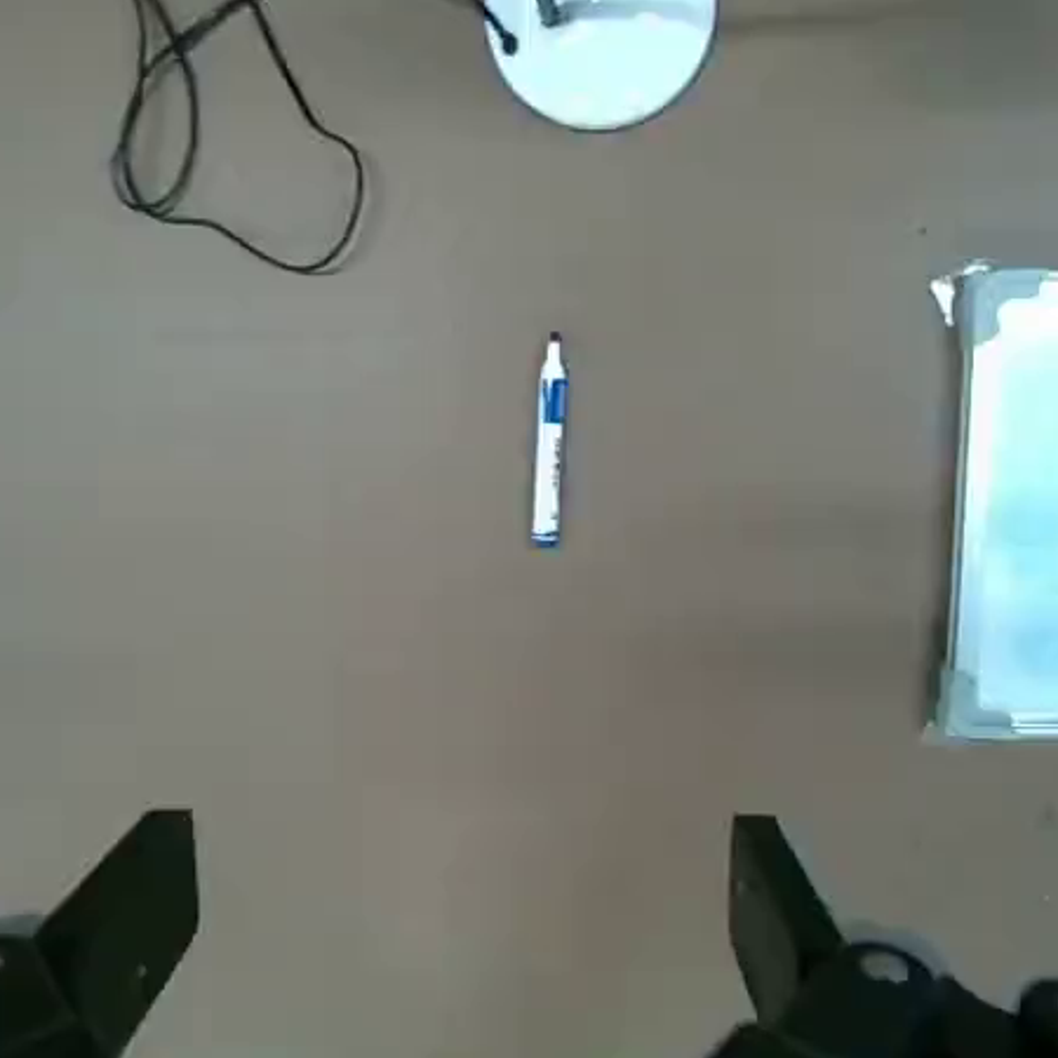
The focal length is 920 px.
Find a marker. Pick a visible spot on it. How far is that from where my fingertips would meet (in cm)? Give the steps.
Where the fingertips would meet: pixel (468, 828), depth ≈ 15.6 cm
Marker: pixel (548, 440), depth ≈ 58.8 cm
Forward = object depth - fingertip depth = 58.8 - 15.6 = 43.2 cm
Right of the fingertips ≈ 2.9 cm
Down from the fingertips ≈ -11.0 cm
Distance = √(forward² + right² + down²) = √(43.2² + 2.9² + (-11.0)²) = 44.7 cm
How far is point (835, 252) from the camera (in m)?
0.568
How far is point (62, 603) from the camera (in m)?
0.629
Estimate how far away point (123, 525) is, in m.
0.619
